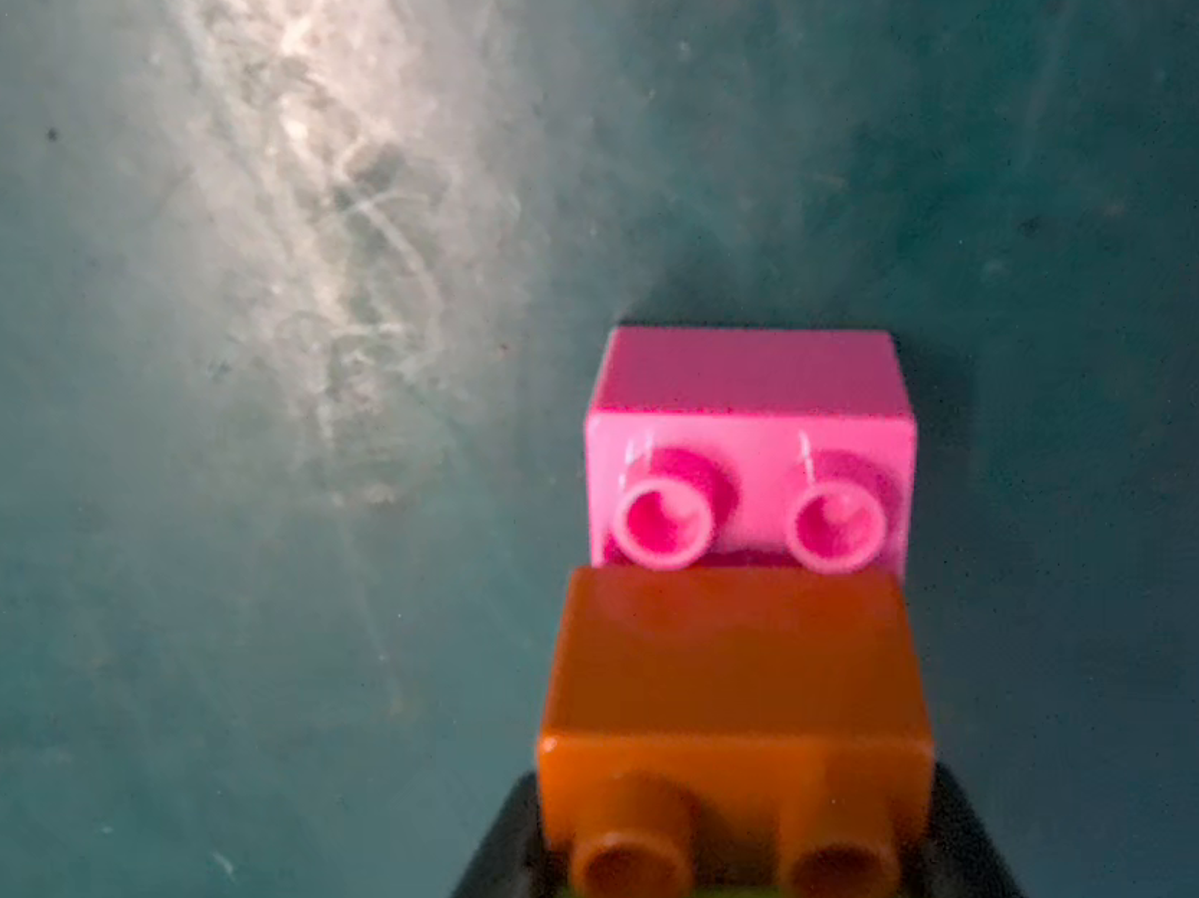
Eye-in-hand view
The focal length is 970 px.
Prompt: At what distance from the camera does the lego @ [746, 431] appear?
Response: It's roughly 9.2 centimetres from the lens.

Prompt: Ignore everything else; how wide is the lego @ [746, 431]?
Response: That'd be about 3.2 centimetres.

